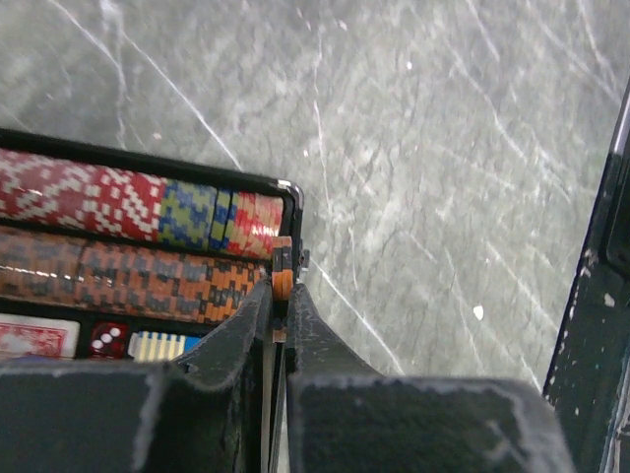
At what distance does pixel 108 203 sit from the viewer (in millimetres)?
232

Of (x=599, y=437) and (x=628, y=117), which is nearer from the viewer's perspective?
(x=599, y=437)

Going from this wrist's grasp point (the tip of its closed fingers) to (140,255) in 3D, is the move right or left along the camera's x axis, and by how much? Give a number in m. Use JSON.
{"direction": "left", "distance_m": 0.086}

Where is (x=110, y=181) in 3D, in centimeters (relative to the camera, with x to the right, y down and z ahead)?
(-11.5, -3.1, 23.5)

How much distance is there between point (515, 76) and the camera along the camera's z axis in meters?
0.407

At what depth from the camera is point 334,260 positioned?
0.310 metres

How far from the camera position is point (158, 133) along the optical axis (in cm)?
29.8

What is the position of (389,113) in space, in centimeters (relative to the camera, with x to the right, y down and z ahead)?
(6.2, -10.2, 35.6)

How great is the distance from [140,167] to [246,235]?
0.257 ft

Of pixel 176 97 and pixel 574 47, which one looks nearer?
pixel 176 97

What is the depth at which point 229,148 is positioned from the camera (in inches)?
12.20

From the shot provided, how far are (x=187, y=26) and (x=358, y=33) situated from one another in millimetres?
144

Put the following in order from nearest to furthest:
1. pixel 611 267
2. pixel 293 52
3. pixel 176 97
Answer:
pixel 176 97
pixel 293 52
pixel 611 267

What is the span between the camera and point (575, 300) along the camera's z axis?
1.181ft

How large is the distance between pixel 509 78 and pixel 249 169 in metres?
0.269

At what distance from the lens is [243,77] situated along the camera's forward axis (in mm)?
328

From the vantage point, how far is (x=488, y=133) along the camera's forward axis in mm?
381

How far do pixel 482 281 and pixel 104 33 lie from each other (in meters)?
0.343

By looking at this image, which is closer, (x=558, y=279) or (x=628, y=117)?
(x=558, y=279)

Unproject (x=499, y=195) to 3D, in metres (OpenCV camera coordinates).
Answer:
(0.157, -0.035, 0.366)

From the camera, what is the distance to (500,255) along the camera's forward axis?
0.351 metres

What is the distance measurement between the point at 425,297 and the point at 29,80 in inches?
12.61

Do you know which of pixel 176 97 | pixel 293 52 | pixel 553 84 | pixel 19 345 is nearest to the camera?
pixel 19 345

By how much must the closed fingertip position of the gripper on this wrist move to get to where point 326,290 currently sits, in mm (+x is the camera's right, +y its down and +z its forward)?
(19, 20, 154)

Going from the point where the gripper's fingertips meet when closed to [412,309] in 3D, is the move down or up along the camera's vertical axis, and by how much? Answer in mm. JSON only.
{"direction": "down", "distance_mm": 36}

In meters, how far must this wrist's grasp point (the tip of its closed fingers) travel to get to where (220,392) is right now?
0.104

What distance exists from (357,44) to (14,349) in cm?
33.3
